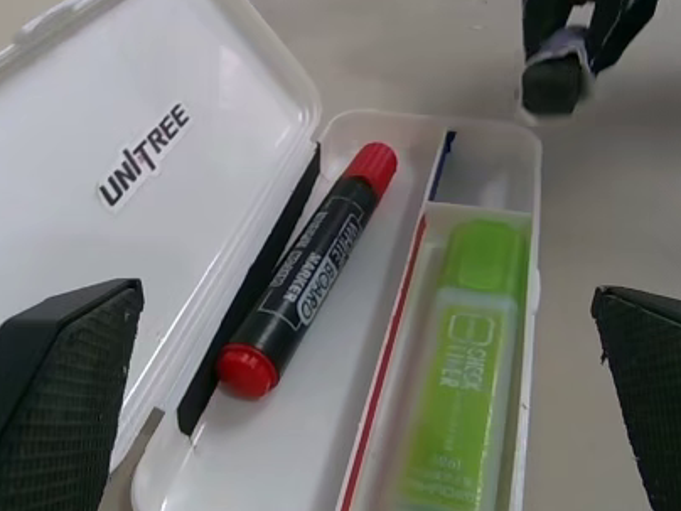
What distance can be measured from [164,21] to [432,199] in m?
0.119

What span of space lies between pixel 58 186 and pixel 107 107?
3.5 centimetres

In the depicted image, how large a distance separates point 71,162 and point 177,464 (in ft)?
0.296

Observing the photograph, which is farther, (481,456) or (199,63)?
(199,63)

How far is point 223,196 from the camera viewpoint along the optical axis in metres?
0.229

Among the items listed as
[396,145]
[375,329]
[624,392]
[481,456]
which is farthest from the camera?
[396,145]

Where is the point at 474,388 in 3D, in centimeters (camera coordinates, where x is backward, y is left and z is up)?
(-18.5, -3.7, -3.7)

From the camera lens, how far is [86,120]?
19.9cm

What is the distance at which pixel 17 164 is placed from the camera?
0.585ft

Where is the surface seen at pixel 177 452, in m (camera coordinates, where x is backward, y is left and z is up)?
(-0.177, 0.044, -0.053)

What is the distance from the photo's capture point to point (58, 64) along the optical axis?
0.198m

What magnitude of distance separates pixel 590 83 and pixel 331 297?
0.120 m

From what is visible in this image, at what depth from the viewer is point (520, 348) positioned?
196 mm

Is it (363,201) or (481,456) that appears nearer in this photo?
(481,456)

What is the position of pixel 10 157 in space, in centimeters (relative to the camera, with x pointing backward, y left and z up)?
(-17.7, 8.9, 2.6)

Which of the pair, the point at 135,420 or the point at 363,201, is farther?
the point at 363,201

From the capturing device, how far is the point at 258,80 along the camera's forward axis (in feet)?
0.896

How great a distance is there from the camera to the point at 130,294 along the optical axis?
0.324ft

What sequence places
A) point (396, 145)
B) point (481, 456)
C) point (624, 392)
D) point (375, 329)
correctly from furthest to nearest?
point (396, 145) → point (375, 329) → point (481, 456) → point (624, 392)

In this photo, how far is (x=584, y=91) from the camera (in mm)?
238

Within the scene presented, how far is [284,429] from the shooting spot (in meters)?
0.188

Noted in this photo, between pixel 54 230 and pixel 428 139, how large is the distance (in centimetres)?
17.3

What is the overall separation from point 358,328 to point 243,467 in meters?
0.059
